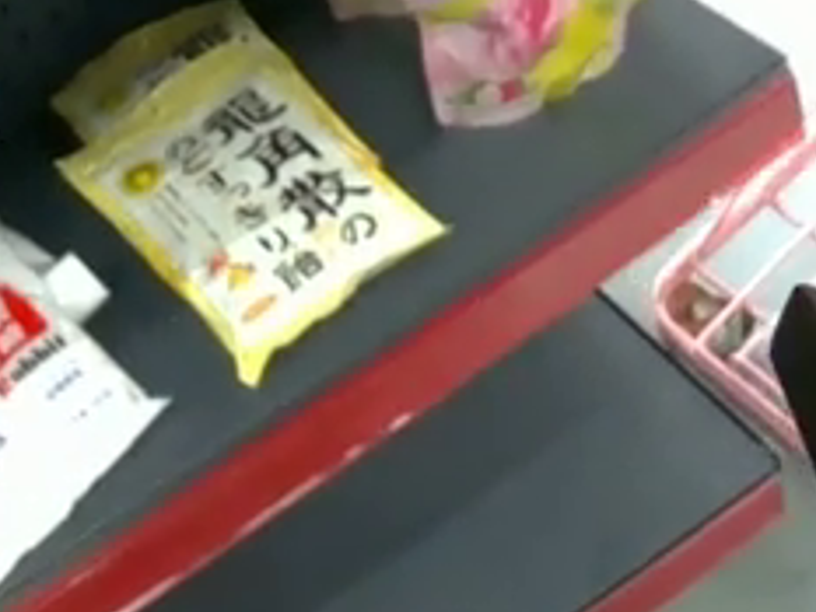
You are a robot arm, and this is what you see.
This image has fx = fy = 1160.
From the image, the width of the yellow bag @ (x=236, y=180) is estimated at 5 inches.
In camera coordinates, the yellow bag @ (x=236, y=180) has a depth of 25 inches.
